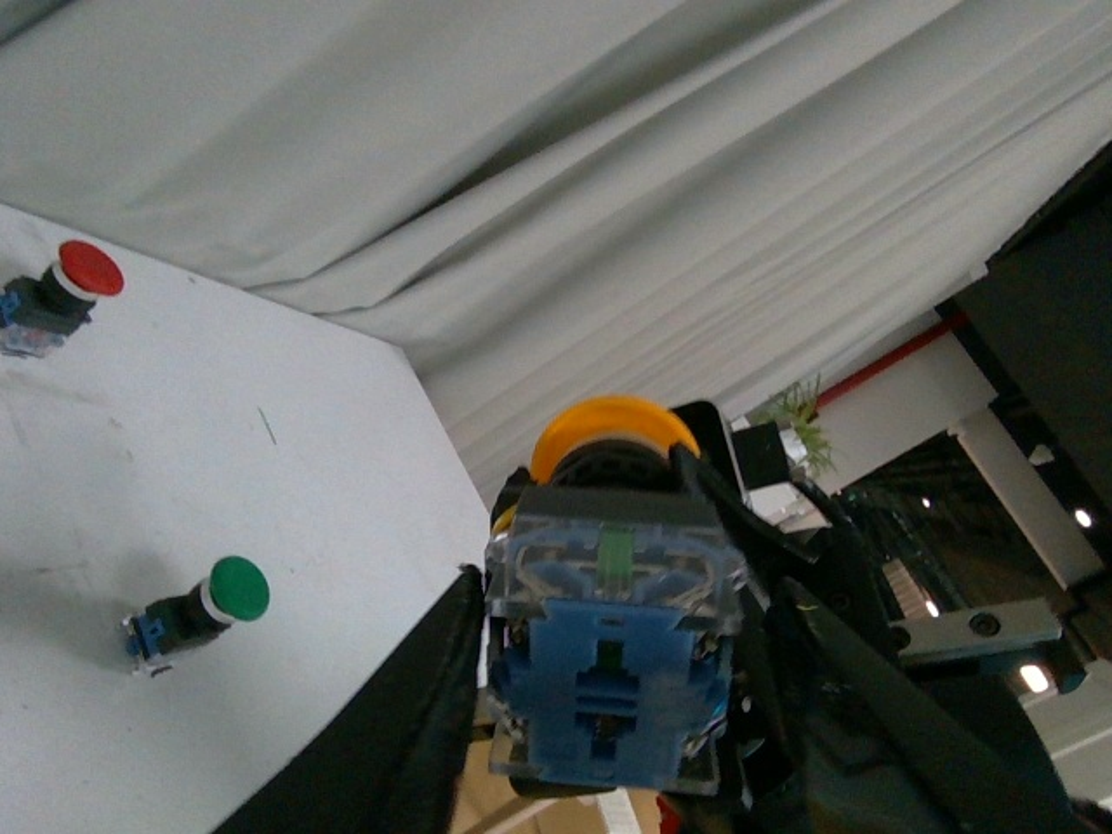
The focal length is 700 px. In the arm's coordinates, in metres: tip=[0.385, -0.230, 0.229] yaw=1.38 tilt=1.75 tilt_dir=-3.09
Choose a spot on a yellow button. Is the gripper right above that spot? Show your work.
Yellow button: pixel (610, 643)
Spot straight below the gripper: (616, 572)
Error right in the image ≈ 0.003 m
Error up in the image ≈ -0.012 m
Image right, in the arm's axes = (cos(yaw), sin(yaw)) = (cos(1.38), sin(1.38)) = (0.190, 0.982)
Image up, in the arm's axes = (-sin(yaw), cos(yaw)) = (-0.982, 0.190)
Move = error right * image right + error up * image up = 0.003 * (0.190, 0.982) + (-0.012) * (-0.982, 0.190) = (0.012, 0.001) m
New position = tip + move = (0.385, -0.230) + (0.012, 0.001) = (0.397, -0.229) m
Distance to move = sqrt(0.012^2 + 0.001^2) = 0.012 m
Lined up (within 0.02 m)? 0.012 < 0.02, so yes
